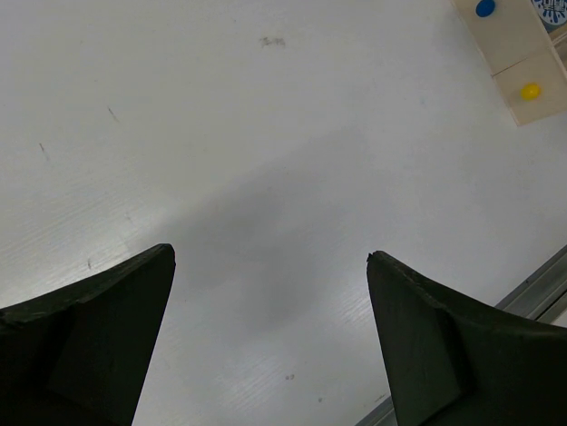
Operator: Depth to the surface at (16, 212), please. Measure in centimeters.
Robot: I'd say 28.8 cm.
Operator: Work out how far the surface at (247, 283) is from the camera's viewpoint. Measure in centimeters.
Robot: Around 33.8 cm.
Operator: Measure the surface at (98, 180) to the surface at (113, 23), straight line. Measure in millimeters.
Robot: 146 mm or so.
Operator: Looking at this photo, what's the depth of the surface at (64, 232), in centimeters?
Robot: The camera is 29.7 cm from the surface at (64, 232).
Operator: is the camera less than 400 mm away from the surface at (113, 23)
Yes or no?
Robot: yes
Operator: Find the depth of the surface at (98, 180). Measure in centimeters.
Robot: 30.8 cm, roughly.
